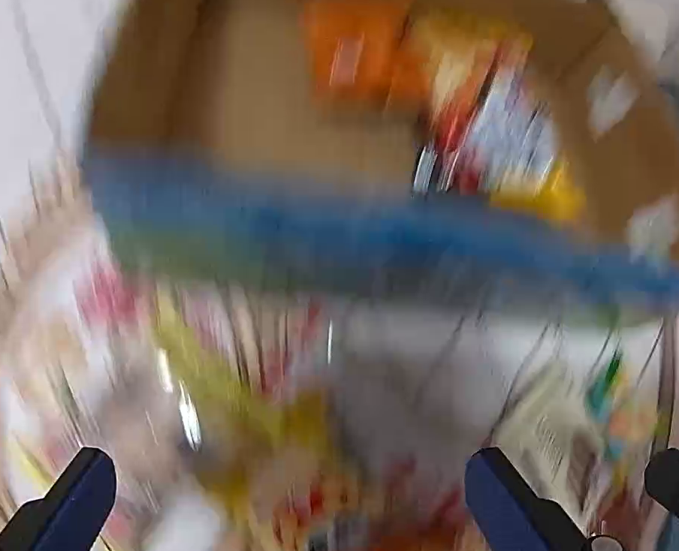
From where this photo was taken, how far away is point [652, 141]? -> Maybe 27.2 centimetres.
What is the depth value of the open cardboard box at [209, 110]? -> The depth is 24.3 centimetres.
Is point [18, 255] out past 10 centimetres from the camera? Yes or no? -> yes
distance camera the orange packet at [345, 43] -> Estimated at 26.4 centimetres.
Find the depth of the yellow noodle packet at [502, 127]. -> I'd say 26.6 centimetres.
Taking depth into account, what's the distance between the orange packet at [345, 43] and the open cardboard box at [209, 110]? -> It's about 9.5 centimetres.
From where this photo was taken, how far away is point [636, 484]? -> Maybe 26.1 centimetres.
